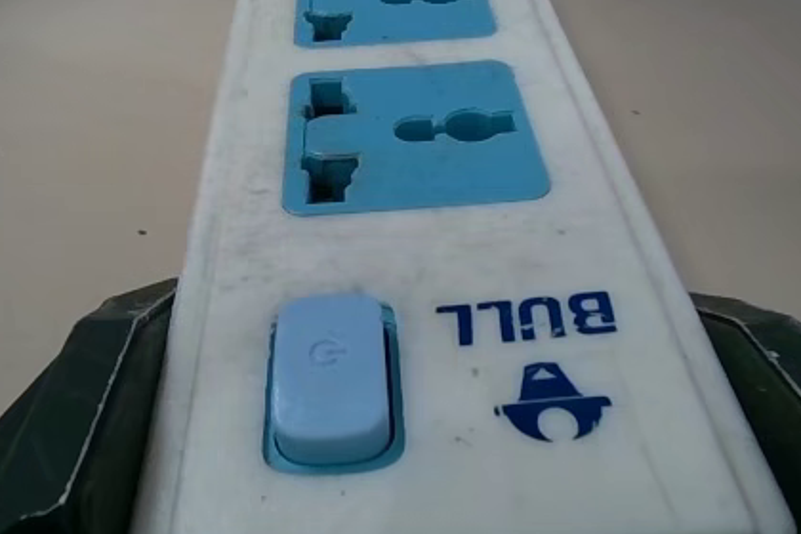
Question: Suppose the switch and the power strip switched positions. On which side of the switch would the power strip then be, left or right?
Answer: Left.

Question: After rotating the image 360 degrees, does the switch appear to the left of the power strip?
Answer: Yes.

